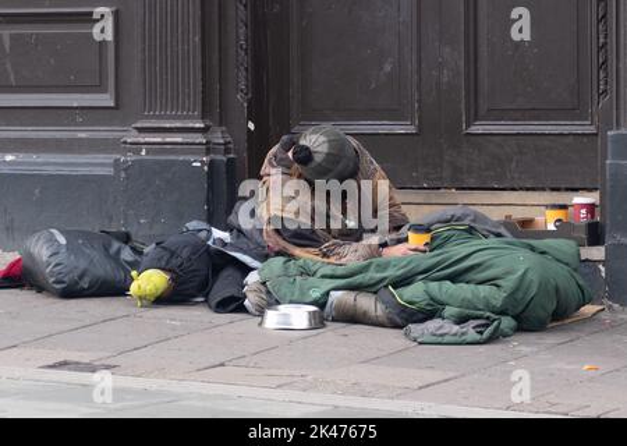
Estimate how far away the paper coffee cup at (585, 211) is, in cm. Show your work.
Opposite edges: (584, 196), (584, 222)
Physical size: about 15.1 cm
Apparent size = 222 - 196 = 26 px
Focal length: about 2470 px
Depth = focal length * physical size / apparent size = 2470 * 15.1 / 26 = 1434.5 cm
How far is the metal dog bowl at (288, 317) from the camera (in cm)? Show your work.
Opposite edges: (261, 317), (323, 317)
Physical size: about 32.3 cm
Apparent size = 323 - 261 = 62 px
Depth = focal length * physical size / apparent size = 2470 * 32.3 / 62 = 1286.8 cm
